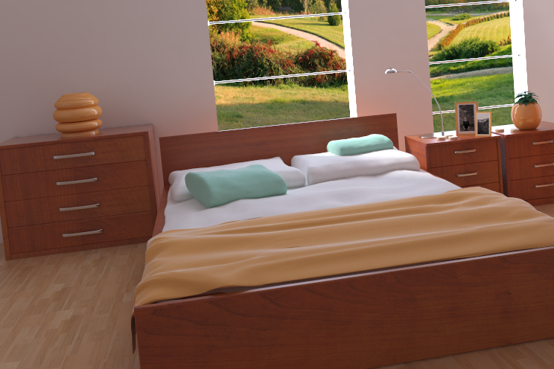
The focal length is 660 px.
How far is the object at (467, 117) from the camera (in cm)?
380.3
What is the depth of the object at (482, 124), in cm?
371.0
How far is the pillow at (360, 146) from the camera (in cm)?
377.6
